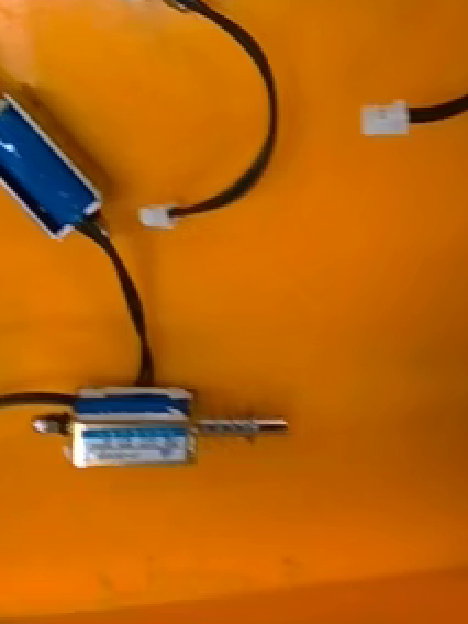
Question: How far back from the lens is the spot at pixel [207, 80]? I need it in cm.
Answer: 19.2 cm

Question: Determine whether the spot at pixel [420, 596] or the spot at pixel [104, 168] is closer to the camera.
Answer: The spot at pixel [104, 168]

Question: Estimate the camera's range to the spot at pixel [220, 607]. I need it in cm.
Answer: 24.6 cm

